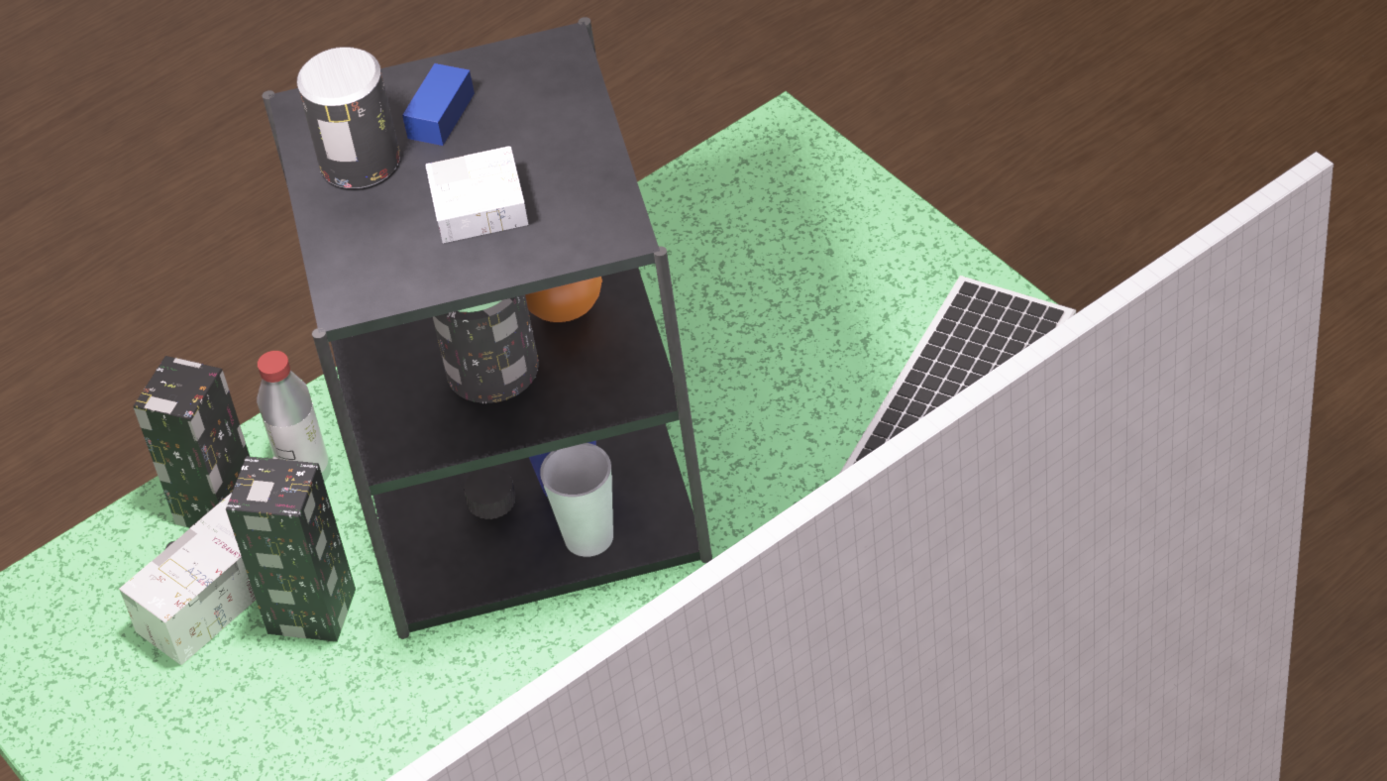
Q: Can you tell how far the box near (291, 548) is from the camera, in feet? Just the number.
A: 9.1
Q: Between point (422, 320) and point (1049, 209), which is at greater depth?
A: point (1049, 209)
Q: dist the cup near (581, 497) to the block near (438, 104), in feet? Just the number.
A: 1.3
